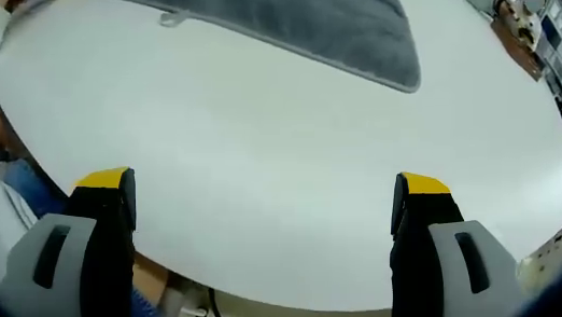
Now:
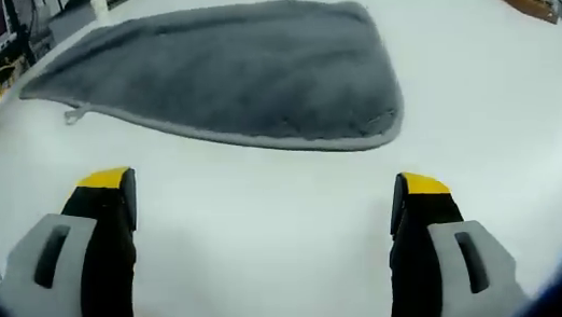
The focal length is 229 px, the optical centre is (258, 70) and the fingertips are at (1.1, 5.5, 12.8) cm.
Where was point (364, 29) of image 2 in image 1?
[401, 20]
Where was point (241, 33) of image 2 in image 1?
out of view
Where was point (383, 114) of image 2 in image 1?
[410, 76]
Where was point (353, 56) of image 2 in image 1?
[395, 37]
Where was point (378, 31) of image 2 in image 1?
[409, 26]
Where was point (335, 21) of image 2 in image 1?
[382, 6]
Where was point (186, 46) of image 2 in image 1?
out of view
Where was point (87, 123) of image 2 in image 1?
[188, 28]
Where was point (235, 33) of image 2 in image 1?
out of view
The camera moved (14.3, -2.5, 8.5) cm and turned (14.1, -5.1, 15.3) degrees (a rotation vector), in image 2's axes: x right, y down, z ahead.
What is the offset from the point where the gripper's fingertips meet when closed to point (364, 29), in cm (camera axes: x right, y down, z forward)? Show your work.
Same point in image 1: (401, 20)
Lens distortion: too large to triangulate
Depth ≈ 29.8 cm
Right of the camera ≈ 15.2 cm
Down from the camera ≈ -5.9 cm
From the fingertips = (right, down, depth) - fingertips = (15.2, -5.9, 29.8) - (1.1, 5.5, 12.8) = (14.1, -11.4, 17.0) cm
Between the fingers? no
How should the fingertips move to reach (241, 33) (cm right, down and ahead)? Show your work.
Same point in image 1: out of view, so can't triangulate
Depth ≈ 33.4 cm
Right of the camera = (x - centre x) * depth / focal length = (241 - 258) * 33.4 / 229 = -2.5 cm
Down from the camera = (y - centre y) * depth / focal length = (33 - 70) * 33.4 / 229 = -5.4 cm
From the fingertips = (right, down, depth) - fingertips = (-2.5, -5.4, 33.4) - (1.1, 5.5, 12.8) = (-3.6, -10.9, 20.6) cm
Between the fingers? no
